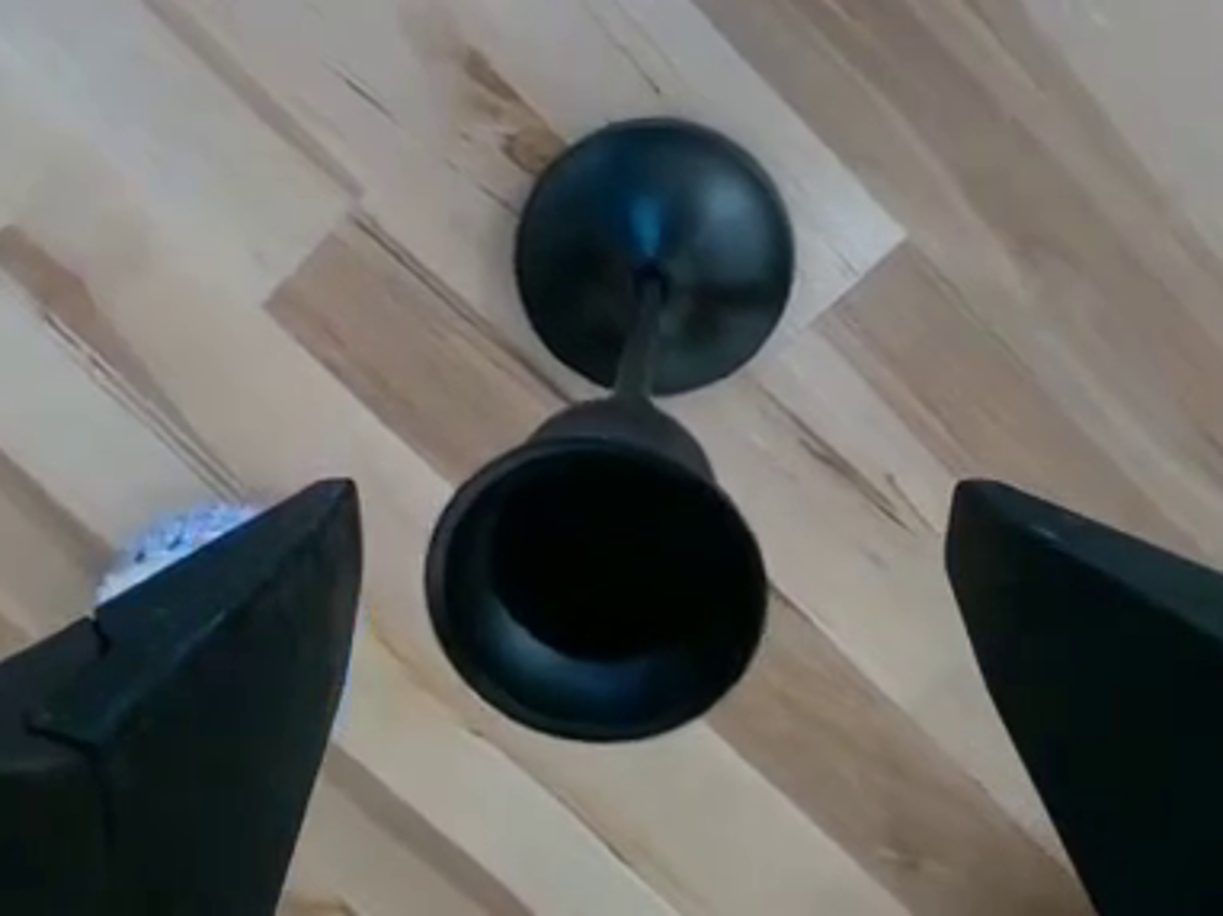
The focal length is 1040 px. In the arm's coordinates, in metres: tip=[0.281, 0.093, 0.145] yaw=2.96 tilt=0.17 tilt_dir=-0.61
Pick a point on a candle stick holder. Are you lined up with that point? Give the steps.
Candle stick holder: pixel (597, 562)
Going straight down, the gripper lands at: (677, 521)
Offset right in the picture ~ -0.008 m
Offset up in the picture ~ -0.003 m
Picture right, in the arm's axes = (cos(yaw), sin(yaw)) = (cos(2.96), sin(2.96)) = (-0.984, 0.181)
Picture up, in the arm's axes = (-sin(yaw), cos(yaw)) = (-0.181, -0.984)
Move = offset right * picture right + offset up * picture up = -0.008 * (-0.984, 0.181) + (-0.003) * (-0.181, -0.984) = (0.008, 0.002) m
Goal = tip + move = (0.281, 0.093) + (0.008, 0.002) = (0.289, 0.095) m
Distance to move = sqrt(0.008**2 + 0.002**2) = 0.008 m
Lined up (within 0.02 m)? 0.008 < 0.02, so yes
